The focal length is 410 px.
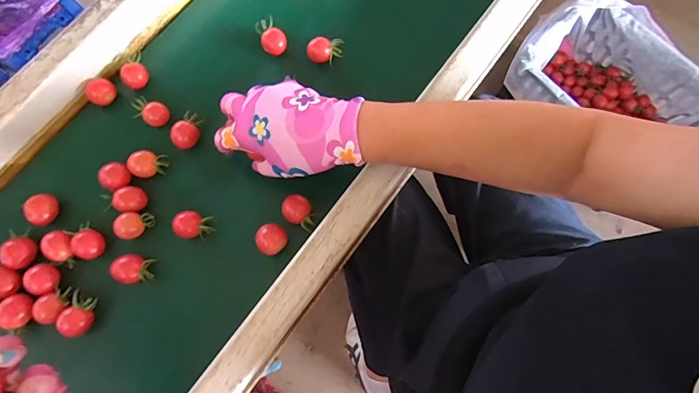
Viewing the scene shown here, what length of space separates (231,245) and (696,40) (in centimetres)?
129.2

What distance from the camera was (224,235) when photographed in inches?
17.23

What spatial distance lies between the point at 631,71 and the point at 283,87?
2.876 feet

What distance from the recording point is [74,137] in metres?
0.457

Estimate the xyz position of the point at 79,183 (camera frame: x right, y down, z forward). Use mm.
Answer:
(-291, -14, 437)

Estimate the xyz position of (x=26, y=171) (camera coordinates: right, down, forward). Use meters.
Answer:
(-0.362, -0.028, 0.455)

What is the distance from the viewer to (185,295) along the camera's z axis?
1.399ft

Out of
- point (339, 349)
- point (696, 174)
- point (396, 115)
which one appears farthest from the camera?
point (339, 349)

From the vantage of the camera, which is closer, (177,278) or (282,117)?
(282,117)

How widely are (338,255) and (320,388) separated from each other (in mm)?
617

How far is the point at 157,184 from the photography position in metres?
0.428

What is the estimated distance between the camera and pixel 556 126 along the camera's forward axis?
327 millimetres

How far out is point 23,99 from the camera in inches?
15.86

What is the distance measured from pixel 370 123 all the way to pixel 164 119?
24.6 centimetres

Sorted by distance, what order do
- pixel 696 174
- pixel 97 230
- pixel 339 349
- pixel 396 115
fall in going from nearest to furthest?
pixel 696 174 → pixel 396 115 → pixel 97 230 → pixel 339 349

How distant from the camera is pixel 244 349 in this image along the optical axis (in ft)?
1.113

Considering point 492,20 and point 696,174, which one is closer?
point 696,174

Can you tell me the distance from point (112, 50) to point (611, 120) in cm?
49.8

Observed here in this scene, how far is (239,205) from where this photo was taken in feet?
1.477

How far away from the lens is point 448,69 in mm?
408

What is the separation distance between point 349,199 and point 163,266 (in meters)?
0.210

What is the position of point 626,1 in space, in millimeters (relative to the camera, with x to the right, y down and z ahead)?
(556, -392, 816)
